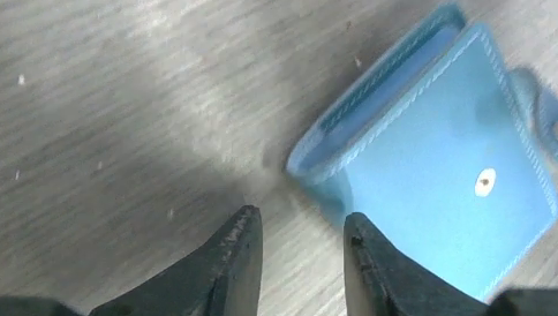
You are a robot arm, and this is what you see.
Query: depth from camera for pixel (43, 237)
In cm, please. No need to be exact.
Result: Around 12 cm.
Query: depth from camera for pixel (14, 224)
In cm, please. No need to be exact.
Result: Around 12 cm.
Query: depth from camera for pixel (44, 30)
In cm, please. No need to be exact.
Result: Around 11 cm.
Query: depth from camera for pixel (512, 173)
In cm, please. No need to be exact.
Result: Around 17 cm.
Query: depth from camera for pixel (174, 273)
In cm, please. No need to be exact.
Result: Around 9 cm.
